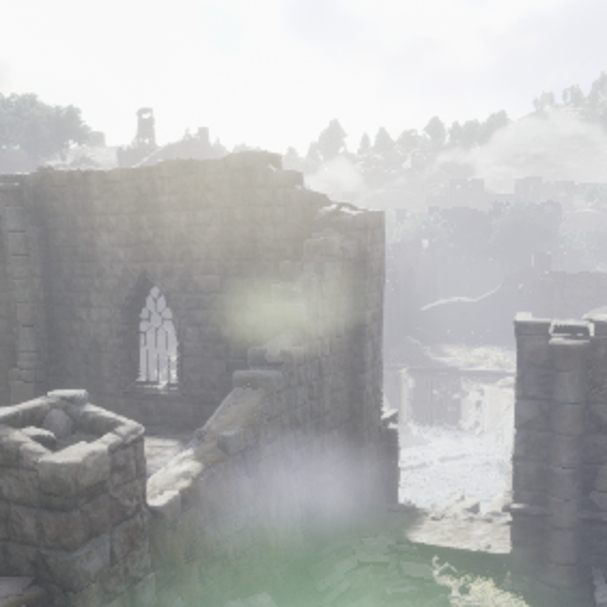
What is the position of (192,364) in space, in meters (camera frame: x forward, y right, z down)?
(18.08, -2.94, 1.70)

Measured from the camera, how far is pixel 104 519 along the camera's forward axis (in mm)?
7550

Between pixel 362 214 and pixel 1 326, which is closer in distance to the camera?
pixel 362 214

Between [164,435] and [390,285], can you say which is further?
[390,285]

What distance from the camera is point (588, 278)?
4194 centimetres

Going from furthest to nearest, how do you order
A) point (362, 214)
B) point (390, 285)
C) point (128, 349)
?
point (390, 285) → point (128, 349) → point (362, 214)

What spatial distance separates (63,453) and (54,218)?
13639 millimetres

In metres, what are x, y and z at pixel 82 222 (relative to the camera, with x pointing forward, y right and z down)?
(19.28, -6.09, -2.11)

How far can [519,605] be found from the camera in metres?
13.0

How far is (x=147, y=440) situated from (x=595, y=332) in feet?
35.1

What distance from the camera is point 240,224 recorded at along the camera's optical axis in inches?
679

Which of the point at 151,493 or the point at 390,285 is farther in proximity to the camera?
the point at 390,285

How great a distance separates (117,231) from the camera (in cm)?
1881

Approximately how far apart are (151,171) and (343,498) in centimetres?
958

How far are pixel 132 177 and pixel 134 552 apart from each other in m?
12.4

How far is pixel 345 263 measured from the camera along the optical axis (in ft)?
50.6

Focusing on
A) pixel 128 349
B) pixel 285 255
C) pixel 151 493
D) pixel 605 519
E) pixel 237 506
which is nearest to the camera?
pixel 151 493

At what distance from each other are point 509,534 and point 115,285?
11999mm

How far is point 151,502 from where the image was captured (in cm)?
920

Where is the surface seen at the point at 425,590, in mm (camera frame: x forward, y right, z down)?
(12900, 2370, 5650)

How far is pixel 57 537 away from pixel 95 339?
504 inches

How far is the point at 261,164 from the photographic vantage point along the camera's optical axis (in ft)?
55.2

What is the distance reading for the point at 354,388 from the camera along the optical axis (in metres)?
16.0
